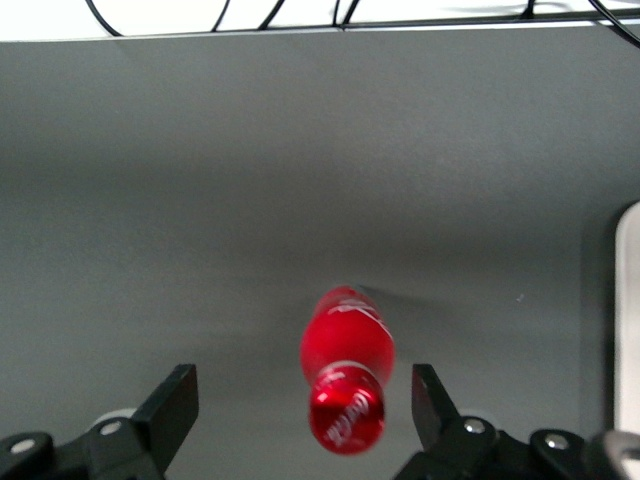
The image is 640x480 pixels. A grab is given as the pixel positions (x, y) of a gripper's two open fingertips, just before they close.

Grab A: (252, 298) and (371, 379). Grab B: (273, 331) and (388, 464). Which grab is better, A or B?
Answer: B

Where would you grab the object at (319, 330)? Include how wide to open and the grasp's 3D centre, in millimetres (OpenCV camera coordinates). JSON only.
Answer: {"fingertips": [[286, 368], [405, 360]], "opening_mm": 50, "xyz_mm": [9, 52, 160]}

